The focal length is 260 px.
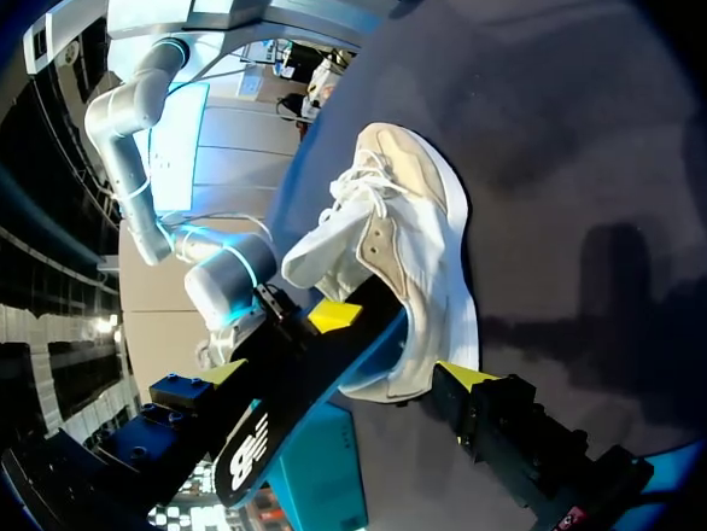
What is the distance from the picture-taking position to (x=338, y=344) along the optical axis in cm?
17.3

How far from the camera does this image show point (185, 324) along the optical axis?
5.968ft

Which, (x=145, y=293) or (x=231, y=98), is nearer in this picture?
(x=145, y=293)

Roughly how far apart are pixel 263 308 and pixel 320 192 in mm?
322

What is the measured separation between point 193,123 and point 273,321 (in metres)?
2.02

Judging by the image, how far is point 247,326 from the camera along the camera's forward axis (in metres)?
0.32

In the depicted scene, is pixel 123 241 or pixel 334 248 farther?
pixel 123 241

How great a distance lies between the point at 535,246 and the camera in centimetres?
16.3

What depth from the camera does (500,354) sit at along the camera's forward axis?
0.19 m

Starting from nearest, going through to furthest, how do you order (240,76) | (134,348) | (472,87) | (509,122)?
(509,122), (472,87), (134,348), (240,76)

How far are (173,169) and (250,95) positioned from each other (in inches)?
62.21

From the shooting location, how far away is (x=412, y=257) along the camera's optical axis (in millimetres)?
183

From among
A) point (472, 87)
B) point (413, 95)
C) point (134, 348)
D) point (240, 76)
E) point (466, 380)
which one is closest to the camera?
point (466, 380)

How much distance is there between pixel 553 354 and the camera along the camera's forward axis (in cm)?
14.2

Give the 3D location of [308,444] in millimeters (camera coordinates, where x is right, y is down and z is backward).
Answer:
(-71, 295, -340)

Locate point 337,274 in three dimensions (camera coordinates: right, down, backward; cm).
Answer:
(-1.4, 0.8, -22.2)

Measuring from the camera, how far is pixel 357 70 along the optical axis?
0.38m

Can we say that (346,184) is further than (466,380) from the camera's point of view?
Yes

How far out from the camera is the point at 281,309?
25.2cm

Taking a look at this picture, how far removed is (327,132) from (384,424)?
1.782 ft

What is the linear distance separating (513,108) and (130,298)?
8.260 feet

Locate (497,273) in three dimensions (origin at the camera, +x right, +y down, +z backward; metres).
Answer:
(0.123, 0.006, -0.194)

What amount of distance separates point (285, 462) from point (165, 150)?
2.10m
